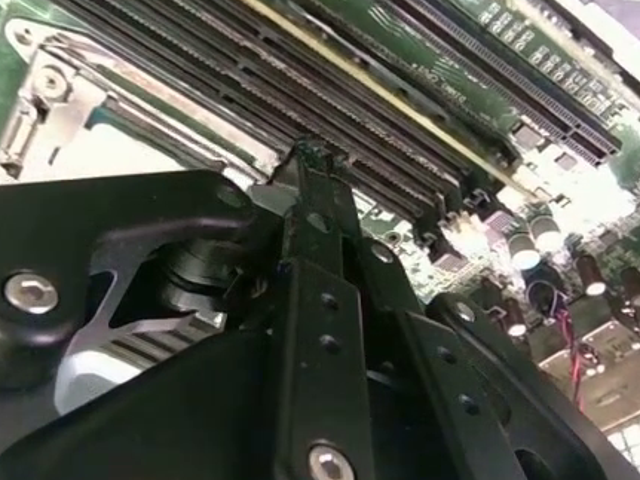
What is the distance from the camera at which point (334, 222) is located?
0.412 ft

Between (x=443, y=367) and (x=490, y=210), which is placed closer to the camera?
(x=443, y=367)

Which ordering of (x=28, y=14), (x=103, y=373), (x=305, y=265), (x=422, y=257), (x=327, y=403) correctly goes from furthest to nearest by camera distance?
(x=103, y=373) → (x=422, y=257) → (x=28, y=14) → (x=305, y=265) → (x=327, y=403)

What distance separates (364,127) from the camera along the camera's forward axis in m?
0.17

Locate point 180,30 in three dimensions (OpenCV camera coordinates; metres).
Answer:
(-0.036, -0.054, 0.148)

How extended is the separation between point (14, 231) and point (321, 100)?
4.05 inches

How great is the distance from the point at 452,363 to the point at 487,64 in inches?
3.29

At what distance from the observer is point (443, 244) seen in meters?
0.17

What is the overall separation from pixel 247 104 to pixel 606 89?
95 millimetres

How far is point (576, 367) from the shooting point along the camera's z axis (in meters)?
0.19

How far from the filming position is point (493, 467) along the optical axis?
7.6cm

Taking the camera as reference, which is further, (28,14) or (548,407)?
(28,14)

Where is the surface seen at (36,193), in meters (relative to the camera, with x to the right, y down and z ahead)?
(-0.041, -0.007, 0.082)

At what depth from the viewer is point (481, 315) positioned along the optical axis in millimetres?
121

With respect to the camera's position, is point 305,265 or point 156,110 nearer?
point 305,265

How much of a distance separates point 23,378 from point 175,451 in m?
0.02

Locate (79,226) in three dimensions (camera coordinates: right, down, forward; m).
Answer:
(-0.034, -0.002, 0.081)

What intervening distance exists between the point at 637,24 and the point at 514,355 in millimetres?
60

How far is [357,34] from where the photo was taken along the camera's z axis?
0.15 m

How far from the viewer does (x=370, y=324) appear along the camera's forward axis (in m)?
0.11

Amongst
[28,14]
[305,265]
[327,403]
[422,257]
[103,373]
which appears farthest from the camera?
[103,373]

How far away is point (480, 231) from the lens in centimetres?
16.9

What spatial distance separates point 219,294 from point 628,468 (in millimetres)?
71
